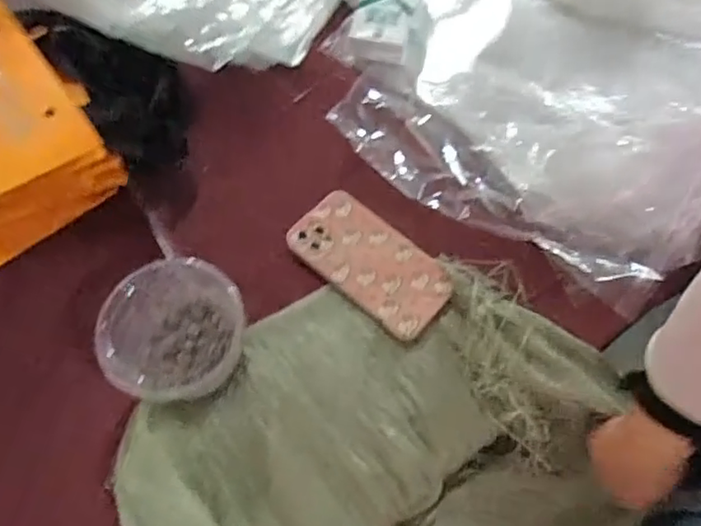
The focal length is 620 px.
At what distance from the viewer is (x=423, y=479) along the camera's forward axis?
518 millimetres

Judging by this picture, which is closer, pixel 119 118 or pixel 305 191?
pixel 119 118

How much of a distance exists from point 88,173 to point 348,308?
262 mm

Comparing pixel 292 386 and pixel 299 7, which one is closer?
pixel 292 386

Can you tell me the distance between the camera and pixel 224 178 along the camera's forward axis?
0.664m

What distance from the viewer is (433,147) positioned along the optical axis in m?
0.644

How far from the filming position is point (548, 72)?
0.663 m

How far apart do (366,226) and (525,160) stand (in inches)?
6.90

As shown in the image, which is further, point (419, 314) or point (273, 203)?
point (273, 203)

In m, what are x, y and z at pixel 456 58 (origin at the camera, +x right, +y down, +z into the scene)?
(0.117, -0.224, 0.673)

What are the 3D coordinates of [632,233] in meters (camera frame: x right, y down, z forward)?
(0.273, -0.028, 0.588)

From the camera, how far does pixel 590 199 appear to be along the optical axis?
600mm

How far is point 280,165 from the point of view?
0.687 meters

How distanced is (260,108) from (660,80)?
434mm

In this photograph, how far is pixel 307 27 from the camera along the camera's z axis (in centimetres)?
70.3

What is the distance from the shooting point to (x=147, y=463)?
1.648 feet

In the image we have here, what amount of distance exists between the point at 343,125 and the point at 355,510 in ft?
1.216

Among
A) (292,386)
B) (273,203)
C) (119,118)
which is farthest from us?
(273,203)

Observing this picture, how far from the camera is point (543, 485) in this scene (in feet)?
2.233

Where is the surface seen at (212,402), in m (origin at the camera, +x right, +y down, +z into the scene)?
(-0.119, 0.121, 0.540)

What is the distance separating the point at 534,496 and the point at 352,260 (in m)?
0.349

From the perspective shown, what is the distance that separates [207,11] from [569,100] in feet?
1.279

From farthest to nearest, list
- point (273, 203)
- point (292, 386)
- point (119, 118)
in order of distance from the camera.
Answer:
point (273, 203), point (119, 118), point (292, 386)
